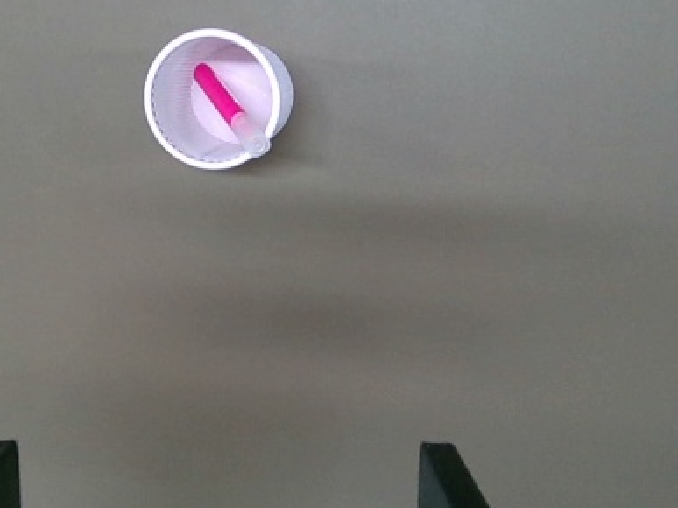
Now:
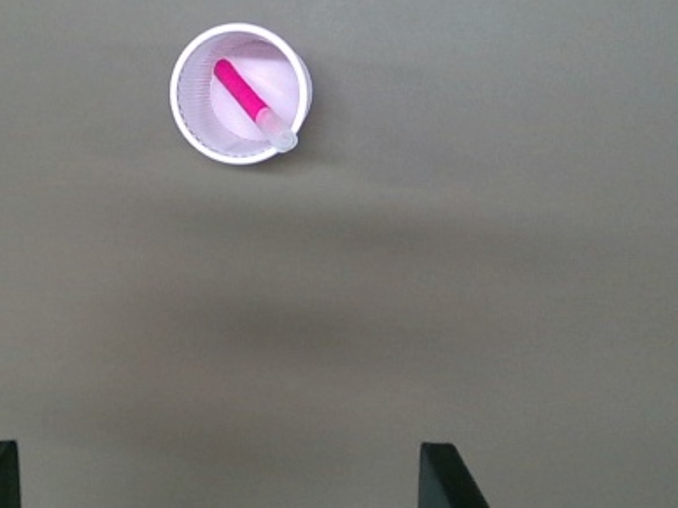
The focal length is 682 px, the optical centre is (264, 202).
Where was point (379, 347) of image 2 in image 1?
[369, 348]
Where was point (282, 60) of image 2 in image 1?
[258, 63]
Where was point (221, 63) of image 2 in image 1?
[200, 68]
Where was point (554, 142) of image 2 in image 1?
[539, 137]
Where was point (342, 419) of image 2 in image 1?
[334, 420]
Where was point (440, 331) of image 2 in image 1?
[430, 331]
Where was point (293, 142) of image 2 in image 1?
[266, 147]
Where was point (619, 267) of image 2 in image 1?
[609, 262]
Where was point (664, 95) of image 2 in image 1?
[651, 86]
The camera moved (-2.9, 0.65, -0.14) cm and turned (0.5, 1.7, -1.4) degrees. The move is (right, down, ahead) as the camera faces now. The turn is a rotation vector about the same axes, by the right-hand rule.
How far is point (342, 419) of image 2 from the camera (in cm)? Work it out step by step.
Same point in image 1: (334, 420)
Lens distortion: small
With the camera's turn undone = (334, 420) rotated by (-0.5, -1.7, 1.4) degrees = (308, 427)
Shift in x = 308 − 342 = -34 px
Pixels from centre = 308 − 264 = 44 px
Depth = (focal length × move right − pixels from centre × move ahead) / shift = (682 × (-2.9) − 44 × (-0.14)) / (-34) = (-1977.8 − (-6.16)) / (-34) = -1971.64 / (-34) = 58.0 cm
